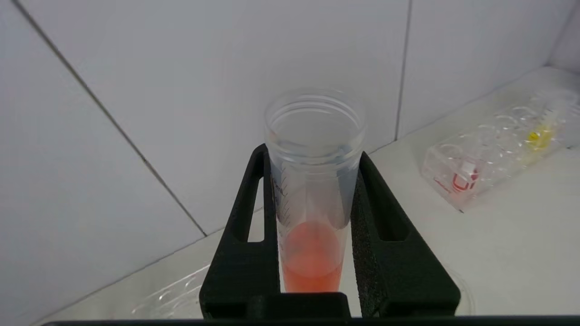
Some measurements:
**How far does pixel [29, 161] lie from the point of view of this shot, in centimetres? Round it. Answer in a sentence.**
The camera sees pixel [29, 161] at a depth of 32 cm.

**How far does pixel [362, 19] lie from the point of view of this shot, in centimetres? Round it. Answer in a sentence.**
The camera sees pixel [362, 19] at a depth of 36 cm.

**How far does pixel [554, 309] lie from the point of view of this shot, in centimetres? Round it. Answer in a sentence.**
The camera sees pixel [554, 309] at a depth of 35 cm.

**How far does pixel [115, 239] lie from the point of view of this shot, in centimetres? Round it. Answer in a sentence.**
The camera sees pixel [115, 239] at a depth of 44 cm.

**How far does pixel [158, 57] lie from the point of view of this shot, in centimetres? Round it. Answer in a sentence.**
The camera sees pixel [158, 57] at a depth of 30 cm.

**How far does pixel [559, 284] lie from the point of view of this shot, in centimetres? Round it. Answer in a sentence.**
The camera sees pixel [559, 284] at a depth of 37 cm.

